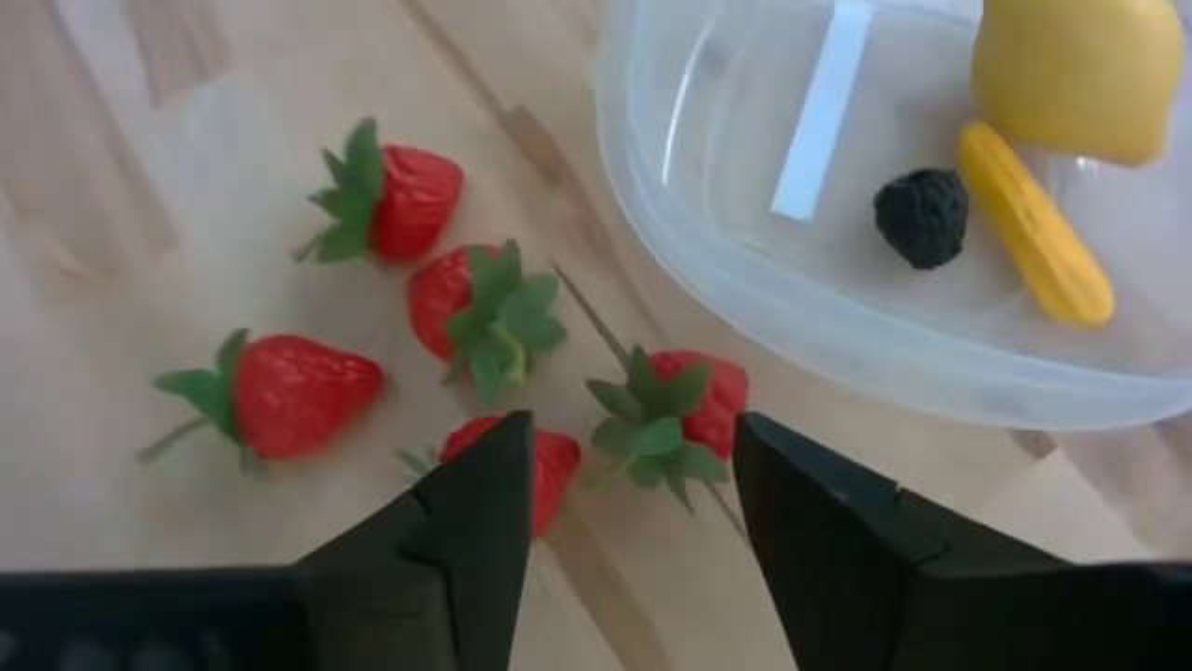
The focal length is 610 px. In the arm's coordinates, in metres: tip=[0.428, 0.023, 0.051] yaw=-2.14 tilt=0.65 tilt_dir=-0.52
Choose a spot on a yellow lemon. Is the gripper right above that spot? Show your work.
Yellow lemon: pixel (1081, 73)
Spot straight below the gripper: (645, 453)
Error right in the image ≈ 0.114 m
Error up in the image ≈ 0.096 m
Image right, in the arm's axes = (cos(yaw), sin(yaw)) = (cos(-2.14), sin(-2.14)) = (-0.539, -0.842)
Image up, in the arm's axes = (-sin(yaw), cos(yaw)) = (0.842, -0.539)
Move = error right * image right + error up * image up = 0.114 * (-0.539, -0.842) + 0.096 * (0.842, -0.539) = (0.019, -0.148) m
Goal = tip + move = (0.428, 0.023) + (0.019, -0.148) = (0.447, -0.125) m
Length of the move = sqrt(0.019^2 + (-0.148)^2) = 0.149 m
Lined up (within 0.02 m)? 0.149 >= 0.02, so no
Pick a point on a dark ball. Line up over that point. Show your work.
Dark ball: pixel (922, 215)
Spot straight below the gripper: (645, 453)
Error right in the image ≈ 0.076 m
Error up in the image ≈ 0.063 m
Image right, in the arm's axes = (cos(yaw), sin(yaw)) = (cos(-2.14), sin(-2.14)) = (-0.539, -0.842)
Image up, in the arm's axes = (-sin(yaw), cos(yaw)) = (0.842, -0.539)
Move = error right * image right + error up * image up = 0.076 * (-0.539, -0.842) + 0.063 * (0.842, -0.539) = (0.012, -0.098) m
Goal = tip + move = (0.428, 0.023) + (0.012, -0.098) = (0.440, -0.075) m
Length of the move = sqrt(0.012^2 + (-0.098)^2) = 0.099 m
Lined up already (within 0.02 m)? 0.099 >= 0.02, so no
